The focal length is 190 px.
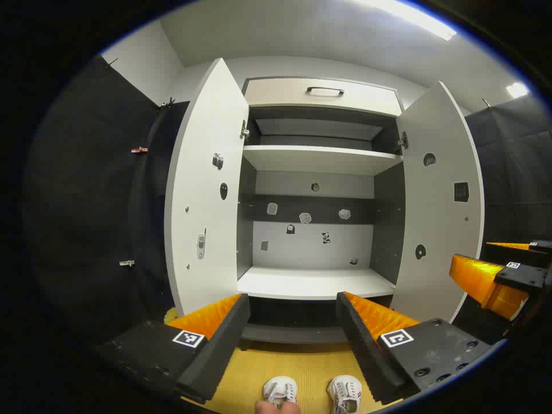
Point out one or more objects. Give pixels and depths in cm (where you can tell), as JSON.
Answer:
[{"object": "shoe cabinet", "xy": [317, 229], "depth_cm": 71.9}, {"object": "floor", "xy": [298, 361]}, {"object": "shoes", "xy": [344, 391]}]

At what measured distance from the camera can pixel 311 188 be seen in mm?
732

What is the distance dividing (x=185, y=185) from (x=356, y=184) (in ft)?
2.173

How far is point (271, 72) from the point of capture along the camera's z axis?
39.44 inches

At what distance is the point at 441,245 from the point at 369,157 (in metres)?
0.353

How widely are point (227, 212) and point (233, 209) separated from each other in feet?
0.118

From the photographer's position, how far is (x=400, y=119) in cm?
41.8

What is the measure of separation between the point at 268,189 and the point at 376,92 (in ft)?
1.955

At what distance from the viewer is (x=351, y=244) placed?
70.0 cm

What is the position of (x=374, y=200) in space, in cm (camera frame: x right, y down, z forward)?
(41.0, -3.3, 69.4)

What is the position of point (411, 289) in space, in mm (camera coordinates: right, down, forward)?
(333, 237, 322)

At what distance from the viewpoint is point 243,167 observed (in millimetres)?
566

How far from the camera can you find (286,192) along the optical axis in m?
0.742

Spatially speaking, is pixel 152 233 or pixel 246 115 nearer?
pixel 246 115

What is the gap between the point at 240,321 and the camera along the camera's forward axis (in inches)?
4.67

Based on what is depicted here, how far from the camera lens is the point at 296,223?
2.393ft

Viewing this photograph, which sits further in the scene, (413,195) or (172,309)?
(172,309)
